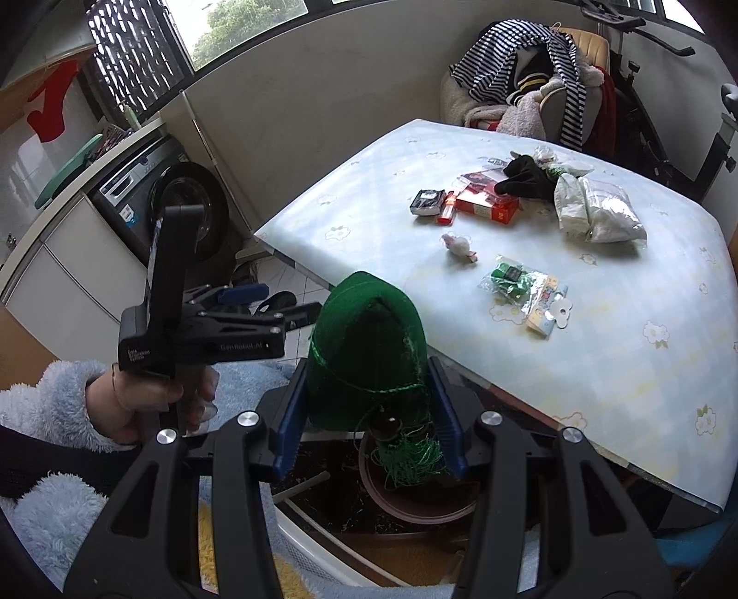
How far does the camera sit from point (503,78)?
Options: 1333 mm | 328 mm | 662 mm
662 mm
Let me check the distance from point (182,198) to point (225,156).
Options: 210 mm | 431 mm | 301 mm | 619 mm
301 mm
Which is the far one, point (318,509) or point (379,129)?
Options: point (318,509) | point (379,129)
point (379,129)
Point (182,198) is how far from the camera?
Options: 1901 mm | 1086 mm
1086 mm
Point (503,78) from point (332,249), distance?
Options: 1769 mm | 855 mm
855 mm
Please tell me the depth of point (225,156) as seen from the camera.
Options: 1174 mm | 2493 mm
1174 mm
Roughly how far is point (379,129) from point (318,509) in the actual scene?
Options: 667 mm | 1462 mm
1462 mm
